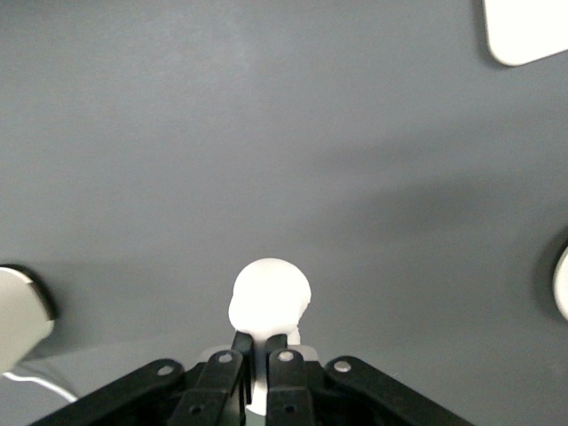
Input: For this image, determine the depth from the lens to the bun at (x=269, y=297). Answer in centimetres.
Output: 14.7
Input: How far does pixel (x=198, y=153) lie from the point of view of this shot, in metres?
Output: 0.451
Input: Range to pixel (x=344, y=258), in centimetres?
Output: 49.7
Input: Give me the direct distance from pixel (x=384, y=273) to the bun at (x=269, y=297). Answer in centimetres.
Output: 39.0
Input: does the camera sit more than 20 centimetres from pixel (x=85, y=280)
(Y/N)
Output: Y
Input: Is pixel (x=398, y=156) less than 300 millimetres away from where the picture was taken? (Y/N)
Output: N
